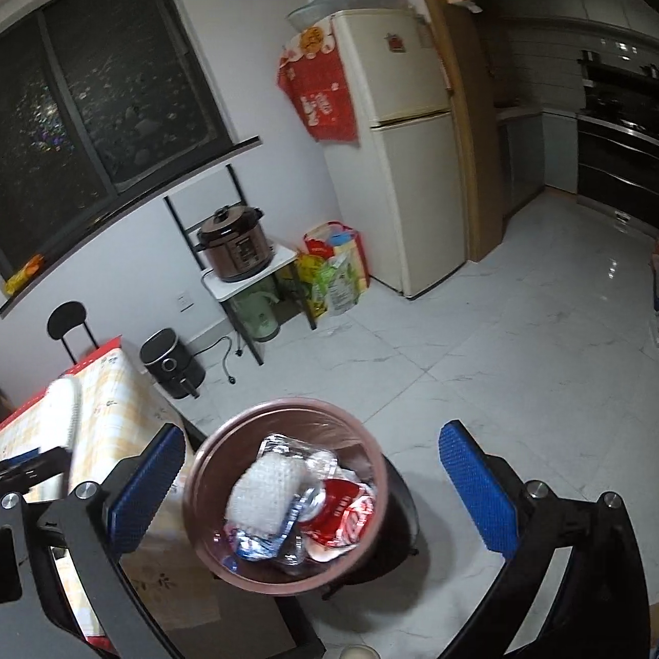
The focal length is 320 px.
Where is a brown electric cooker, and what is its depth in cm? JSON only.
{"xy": [234, 244], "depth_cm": 117.3}
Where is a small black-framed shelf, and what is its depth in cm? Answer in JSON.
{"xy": [255, 279], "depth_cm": 127.9}
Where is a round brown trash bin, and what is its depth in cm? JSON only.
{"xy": [208, 464], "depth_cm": 39.7}
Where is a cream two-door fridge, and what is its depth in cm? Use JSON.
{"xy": [408, 146], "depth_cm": 106.6}
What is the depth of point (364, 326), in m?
1.518
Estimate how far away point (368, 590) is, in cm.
69.3
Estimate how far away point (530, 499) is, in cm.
6.1
